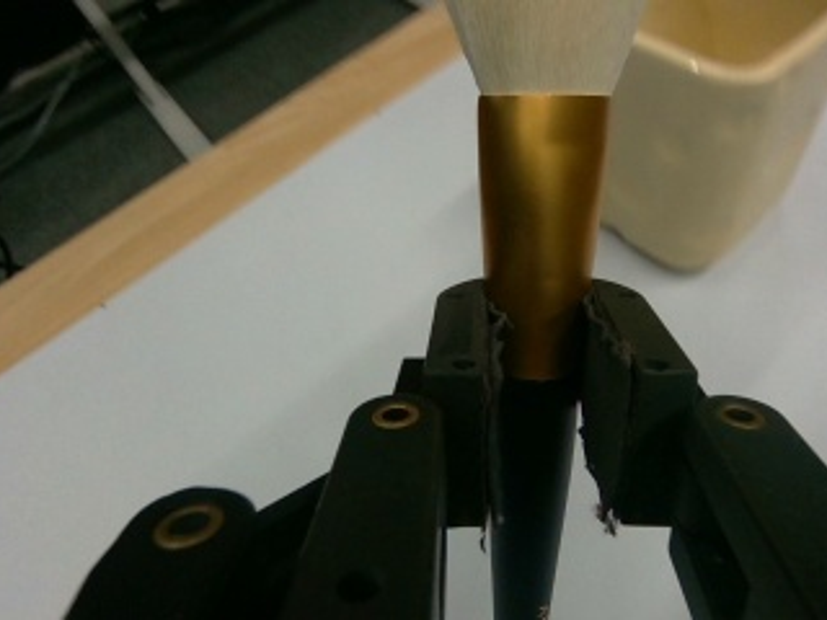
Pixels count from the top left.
(1) Would the centre of the photo get closer to the cup if the cup were nudged slightly rightward?
(1) yes
(2) no
Solution: 2
(2) To centre the cup in the photo, should the camera be panned right or left?
(1) right
(2) left
Solution: 1
(3) As a diptych made by cutting this image in two, which panel omits the gold ferrule, right or left?
(1) right
(2) left
Solution: 2
(4) To stretch a string straight from the camera to one object, which needs the longer string, the gold ferrule or the cup?
(1) the gold ferrule
(2) the cup
Solution: 2
